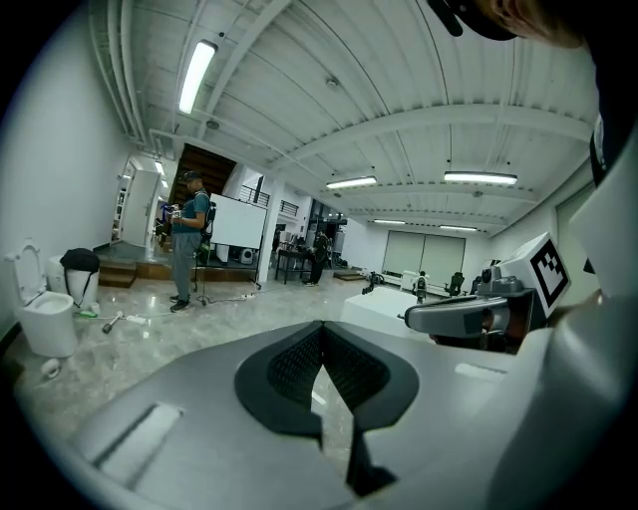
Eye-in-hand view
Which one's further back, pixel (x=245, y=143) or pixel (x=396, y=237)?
pixel (x=396, y=237)
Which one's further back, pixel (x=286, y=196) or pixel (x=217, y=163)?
pixel (x=286, y=196)
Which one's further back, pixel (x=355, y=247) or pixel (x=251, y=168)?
pixel (x=355, y=247)
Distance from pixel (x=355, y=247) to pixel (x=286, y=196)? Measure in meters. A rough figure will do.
3.3
